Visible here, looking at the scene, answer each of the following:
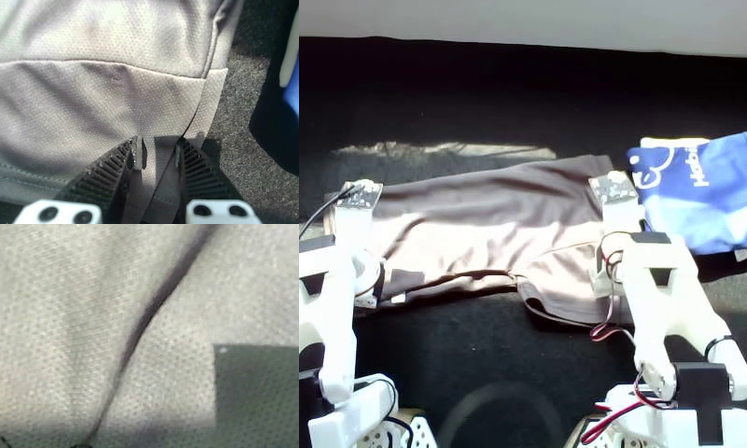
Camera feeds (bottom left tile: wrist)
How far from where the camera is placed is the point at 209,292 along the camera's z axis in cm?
12.4

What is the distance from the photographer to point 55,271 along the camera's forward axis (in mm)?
123

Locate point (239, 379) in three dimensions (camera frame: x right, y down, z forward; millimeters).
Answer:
(23, 11, 124)

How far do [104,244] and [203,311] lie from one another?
0.030m

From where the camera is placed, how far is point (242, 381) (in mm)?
124

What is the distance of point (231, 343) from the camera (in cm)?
12.3

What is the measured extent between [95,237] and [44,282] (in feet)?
0.056

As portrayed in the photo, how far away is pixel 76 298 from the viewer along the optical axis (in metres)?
0.125

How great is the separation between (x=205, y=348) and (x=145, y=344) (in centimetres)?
1.5

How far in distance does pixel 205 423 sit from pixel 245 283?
36mm

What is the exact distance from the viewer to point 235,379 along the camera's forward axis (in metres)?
0.124

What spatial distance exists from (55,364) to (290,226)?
2.64 inches

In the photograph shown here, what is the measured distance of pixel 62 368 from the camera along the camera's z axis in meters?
0.123

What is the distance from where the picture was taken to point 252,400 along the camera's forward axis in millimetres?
124

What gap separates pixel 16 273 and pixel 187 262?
4.3cm

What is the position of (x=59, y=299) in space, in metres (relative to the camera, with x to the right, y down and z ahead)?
(-0.023, -0.009, 0.123)

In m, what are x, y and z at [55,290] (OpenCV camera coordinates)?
(-0.023, -0.011, 0.123)

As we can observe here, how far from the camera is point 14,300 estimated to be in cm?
12.3
